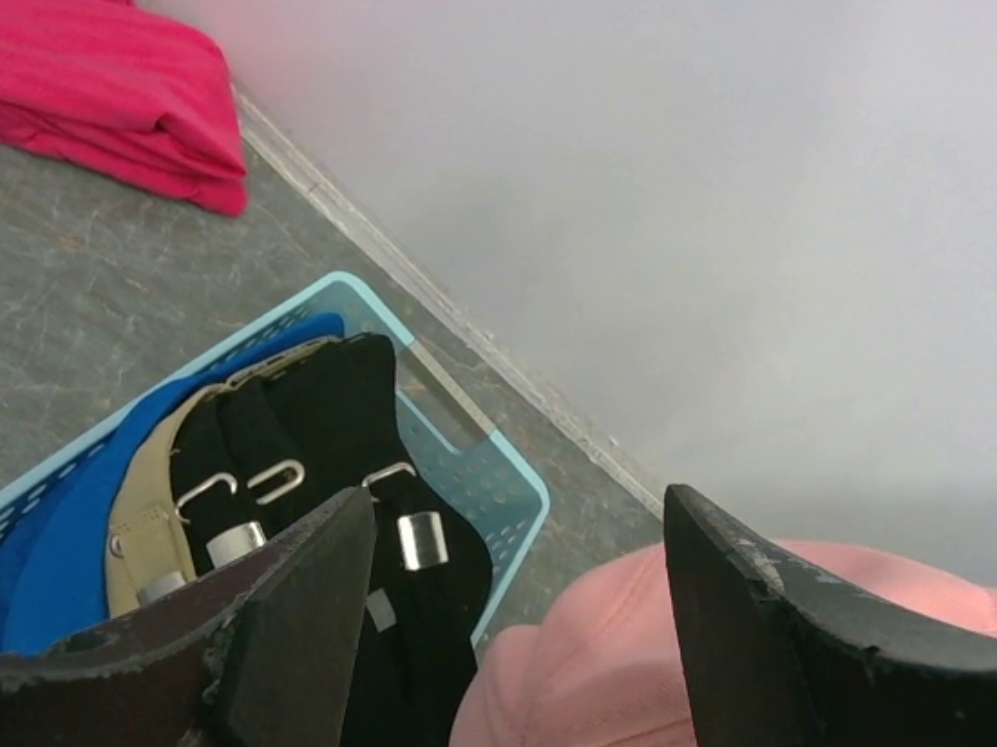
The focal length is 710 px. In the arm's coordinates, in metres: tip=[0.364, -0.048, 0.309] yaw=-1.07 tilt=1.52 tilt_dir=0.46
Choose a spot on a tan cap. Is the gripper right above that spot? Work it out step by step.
Tan cap: at (147, 550)
Where the gripper would land: (91, 734)
Gap right in the picture: about -0.035 m (measured parallel to the ground, though from here the point appears right of the landing spot)
Gap up in the picture: about 0.030 m
Picture right, in the arm's axes = (cos(yaw), sin(yaw)) = (cos(-1.07), sin(-1.07)) = (0.480, -0.877)
Picture up, in the arm's axes = (-sin(yaw), cos(yaw)) = (0.877, 0.480)
Move = gap right * picture right + gap up * picture up = -0.035 * (0.480, -0.877) + 0.030 * (0.877, 0.480) = (0.010, 0.045) m
Goal = tip + move = (0.364, -0.048) + (0.010, 0.045) = (0.374, -0.003) m
Length of the move = sqrt(0.010^2 + 0.045^2) = 0.046 m
Lined up (within 0.02 m)? 0.046 >= 0.02, so no
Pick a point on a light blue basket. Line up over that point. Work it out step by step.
Light blue basket: at (469, 463)
Where the gripper would land: (91, 734)
Gap right in the picture: about 0.164 m
Gap up in the picture: about 0.186 m
Picture right, in the arm's axes = (cos(yaw), sin(yaw)) = (cos(-1.07), sin(-1.07)) = (0.480, -0.877)
Picture up, in the arm's axes = (-sin(yaw), cos(yaw)) = (0.877, 0.480)
Move = gap right * picture right + gap up * picture up = 0.164 * (0.480, -0.877) + 0.186 * (0.877, 0.480) = (0.242, -0.055) m
Goal = tip + move = (0.364, -0.048) + (0.242, -0.055) = (0.606, -0.103) m
Length of the move = sqrt(0.242^2 + (-0.055)^2) = 0.248 m
Lined up before moving (within 0.02 m)? 0.248 >= 0.02, so no
